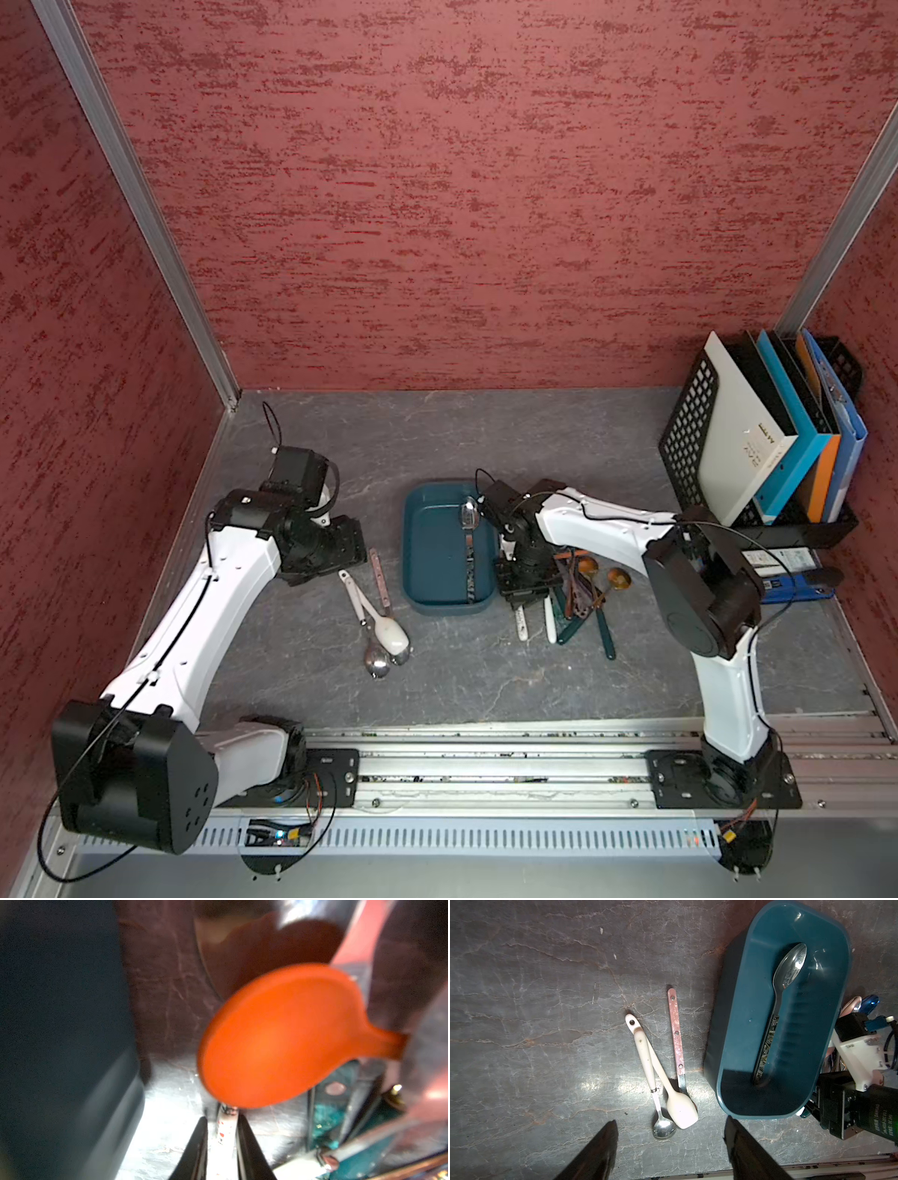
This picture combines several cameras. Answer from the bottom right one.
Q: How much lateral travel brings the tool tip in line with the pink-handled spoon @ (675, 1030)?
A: Right 5 mm
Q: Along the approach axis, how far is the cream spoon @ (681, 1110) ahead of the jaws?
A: Approximately 96 mm
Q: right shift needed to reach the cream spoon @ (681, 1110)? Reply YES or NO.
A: YES
